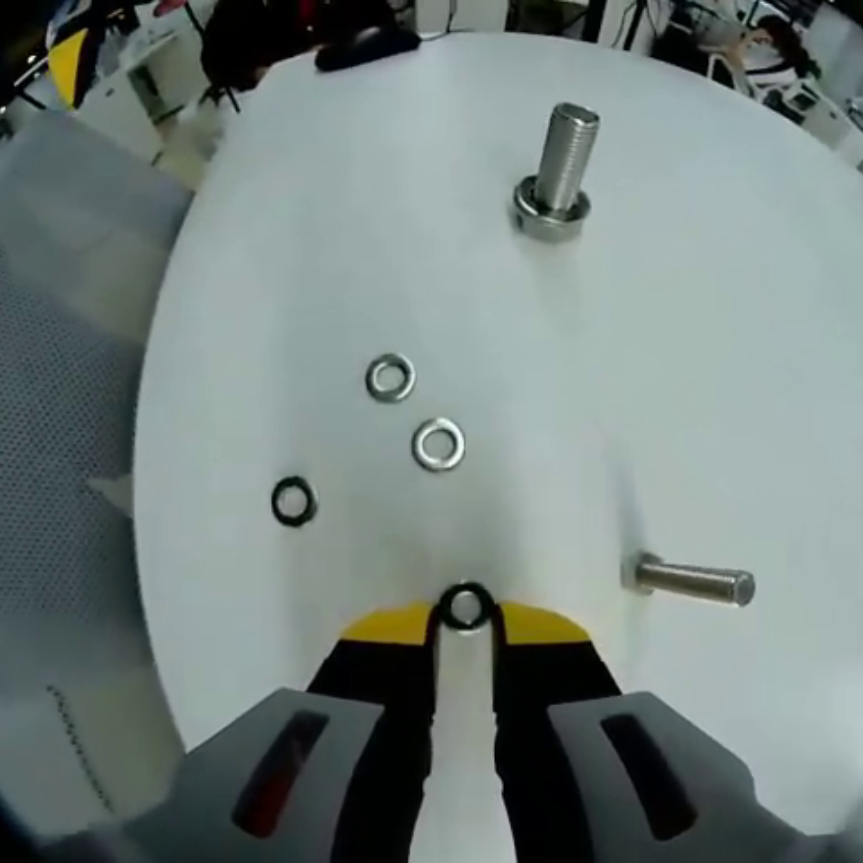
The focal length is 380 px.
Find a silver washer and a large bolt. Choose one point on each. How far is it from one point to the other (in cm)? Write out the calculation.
Silver washer: pixel (439, 427), depth ≈ 13.7 cm
Large bolt: pixel (551, 202), depth ≈ 13.9 cm
Offset in the image plane ≈ 10.9 cm
Depth offset = 13.9 − 13.7 = 0.2 cm
Total distance = √(offset in the image plane² + depth offset²) = √(10.9² + 0.2²) = 10.9 cm
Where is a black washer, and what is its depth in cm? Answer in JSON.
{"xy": [475, 588], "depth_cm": 12.3}
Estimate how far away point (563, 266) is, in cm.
15.4
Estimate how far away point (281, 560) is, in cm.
12.6
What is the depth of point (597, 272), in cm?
15.4
